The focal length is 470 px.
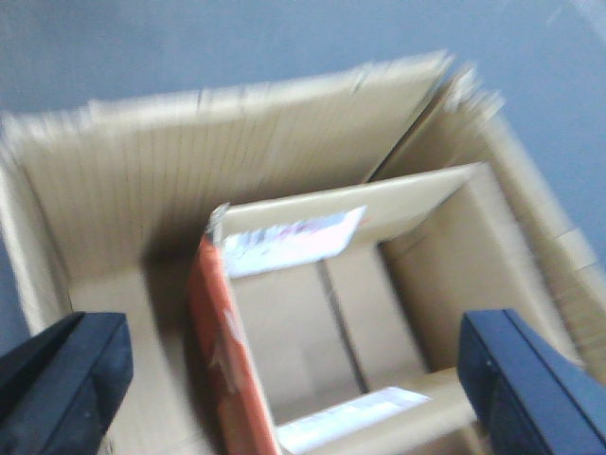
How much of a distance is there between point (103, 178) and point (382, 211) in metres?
0.20

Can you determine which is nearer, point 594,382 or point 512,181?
point 594,382

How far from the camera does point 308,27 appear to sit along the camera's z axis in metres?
0.58

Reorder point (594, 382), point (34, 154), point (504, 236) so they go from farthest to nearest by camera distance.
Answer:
point (504, 236), point (34, 154), point (594, 382)

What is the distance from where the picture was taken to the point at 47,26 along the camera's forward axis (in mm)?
464

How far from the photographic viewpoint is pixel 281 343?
394 mm

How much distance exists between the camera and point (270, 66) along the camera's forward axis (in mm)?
538

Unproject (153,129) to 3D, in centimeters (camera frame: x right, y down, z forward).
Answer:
(-7.8, -4.4, 26.5)

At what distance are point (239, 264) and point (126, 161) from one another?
4.87 inches

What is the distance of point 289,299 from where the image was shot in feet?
1.35

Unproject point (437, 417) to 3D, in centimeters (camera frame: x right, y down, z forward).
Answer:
(8.1, 11.7, 26.1)

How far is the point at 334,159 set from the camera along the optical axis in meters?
0.38

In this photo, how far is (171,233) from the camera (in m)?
0.38

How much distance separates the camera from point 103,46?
481mm

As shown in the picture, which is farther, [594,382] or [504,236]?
[504,236]

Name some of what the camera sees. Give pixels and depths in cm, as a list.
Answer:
- carton (123, 179): 29.7 cm

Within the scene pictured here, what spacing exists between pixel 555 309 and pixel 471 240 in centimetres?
7.2

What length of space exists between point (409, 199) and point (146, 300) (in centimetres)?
22.3
